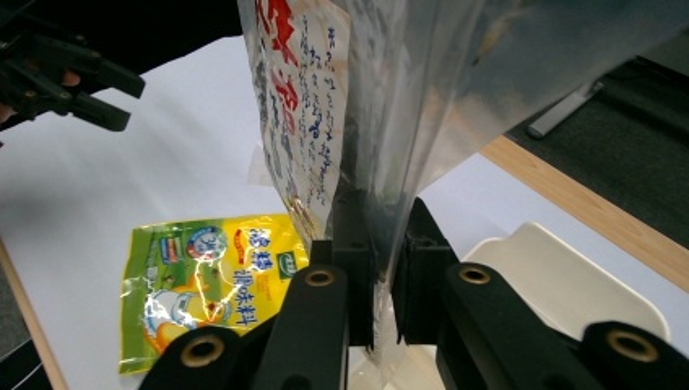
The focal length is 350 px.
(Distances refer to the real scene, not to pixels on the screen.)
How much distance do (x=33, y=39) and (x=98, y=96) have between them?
24.3 cm

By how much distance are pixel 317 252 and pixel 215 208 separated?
35.9cm

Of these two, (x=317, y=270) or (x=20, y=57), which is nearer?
(x=317, y=270)

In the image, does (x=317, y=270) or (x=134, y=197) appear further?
(x=134, y=197)

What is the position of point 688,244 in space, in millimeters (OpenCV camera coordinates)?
(1154, 167, 1179)

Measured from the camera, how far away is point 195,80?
1.813 feet

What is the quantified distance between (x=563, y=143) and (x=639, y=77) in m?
0.705

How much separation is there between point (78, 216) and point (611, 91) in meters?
2.043

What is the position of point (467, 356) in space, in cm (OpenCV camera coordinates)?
(2.3, 3.0, 6.6)

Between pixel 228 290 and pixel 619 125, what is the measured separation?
177.9 centimetres

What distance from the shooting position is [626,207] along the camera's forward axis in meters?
1.260

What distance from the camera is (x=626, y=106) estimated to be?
5.171 feet

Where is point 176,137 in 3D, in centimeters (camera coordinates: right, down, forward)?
(-23.0, -7.9, 48.2)

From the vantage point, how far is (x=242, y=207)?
1.383 feet

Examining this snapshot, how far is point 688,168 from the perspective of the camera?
1375 mm

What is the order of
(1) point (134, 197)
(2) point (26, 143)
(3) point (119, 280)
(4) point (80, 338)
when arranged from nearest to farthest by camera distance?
(4) point (80, 338), (3) point (119, 280), (1) point (134, 197), (2) point (26, 143)

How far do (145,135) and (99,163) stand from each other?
0.066 meters

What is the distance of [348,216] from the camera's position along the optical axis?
0.092m

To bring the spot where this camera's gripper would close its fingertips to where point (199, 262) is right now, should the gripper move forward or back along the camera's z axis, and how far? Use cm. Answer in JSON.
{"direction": "forward", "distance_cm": 24.6}

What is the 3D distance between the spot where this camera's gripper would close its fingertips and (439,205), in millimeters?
335

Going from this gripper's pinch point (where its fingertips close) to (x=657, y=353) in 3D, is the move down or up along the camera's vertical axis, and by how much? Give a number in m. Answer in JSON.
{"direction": "down", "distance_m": 0.017}

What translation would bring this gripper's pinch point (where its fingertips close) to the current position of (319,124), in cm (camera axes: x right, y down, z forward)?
(-1.7, -3.0, 0.4)

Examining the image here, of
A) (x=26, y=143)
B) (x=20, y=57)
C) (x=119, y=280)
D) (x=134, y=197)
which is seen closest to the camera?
(x=20, y=57)

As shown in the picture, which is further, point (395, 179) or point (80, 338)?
point (80, 338)

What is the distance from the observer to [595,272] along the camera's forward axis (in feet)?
0.946

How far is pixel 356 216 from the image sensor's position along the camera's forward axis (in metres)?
0.092

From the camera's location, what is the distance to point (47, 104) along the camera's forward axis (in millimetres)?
283
